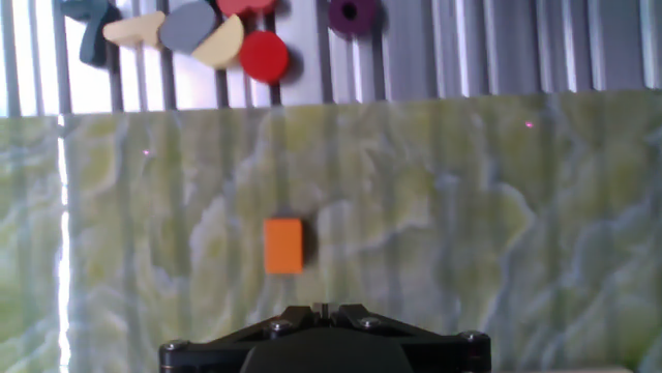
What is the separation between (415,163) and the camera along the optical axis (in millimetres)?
353

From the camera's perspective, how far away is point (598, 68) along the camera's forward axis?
1.150 feet

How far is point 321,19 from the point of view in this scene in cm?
35.4

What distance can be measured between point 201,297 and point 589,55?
34.4 cm

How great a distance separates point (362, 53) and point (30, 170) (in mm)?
268

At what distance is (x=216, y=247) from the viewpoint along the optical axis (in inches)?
14.03

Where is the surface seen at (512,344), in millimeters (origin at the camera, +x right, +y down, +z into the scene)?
(134, 122, 352)

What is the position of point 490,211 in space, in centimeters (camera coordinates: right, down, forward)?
(11.8, 2.2, 35.2)

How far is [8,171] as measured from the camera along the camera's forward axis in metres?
0.359

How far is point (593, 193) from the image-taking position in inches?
13.80

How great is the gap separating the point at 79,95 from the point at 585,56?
1.258ft

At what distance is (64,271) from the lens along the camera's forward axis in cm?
35.8

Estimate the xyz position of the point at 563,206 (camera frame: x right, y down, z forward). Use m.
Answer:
(0.171, 0.018, 0.351)

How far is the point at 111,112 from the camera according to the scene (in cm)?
35.7

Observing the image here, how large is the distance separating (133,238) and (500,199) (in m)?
0.279

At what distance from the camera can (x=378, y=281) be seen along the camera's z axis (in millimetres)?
354

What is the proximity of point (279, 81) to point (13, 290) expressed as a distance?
0.850ft

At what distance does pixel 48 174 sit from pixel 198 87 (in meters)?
0.132
